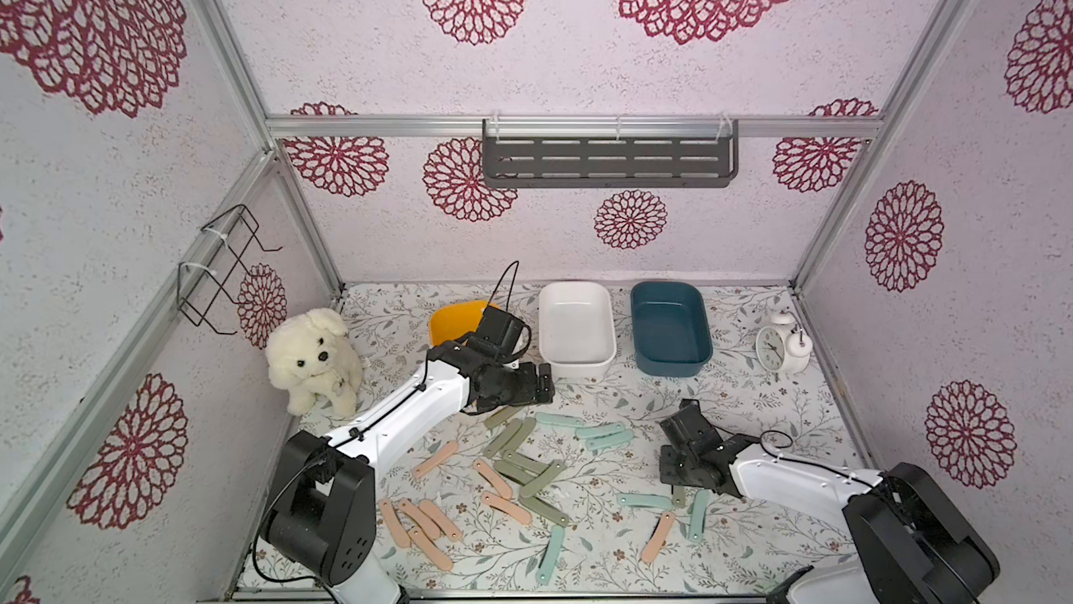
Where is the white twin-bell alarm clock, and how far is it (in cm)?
(777, 348), 103.3 cm
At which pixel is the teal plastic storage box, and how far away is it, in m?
(669, 317), 1.213 m
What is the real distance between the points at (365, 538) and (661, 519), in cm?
55.5
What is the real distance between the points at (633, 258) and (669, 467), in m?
0.572
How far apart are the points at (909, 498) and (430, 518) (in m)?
0.694
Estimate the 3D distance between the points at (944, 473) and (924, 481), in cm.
50.0
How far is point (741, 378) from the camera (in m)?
1.064
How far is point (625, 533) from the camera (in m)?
0.858
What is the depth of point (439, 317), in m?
1.089
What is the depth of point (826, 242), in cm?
115.3
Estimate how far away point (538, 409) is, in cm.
101.7
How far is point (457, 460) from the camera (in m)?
0.943
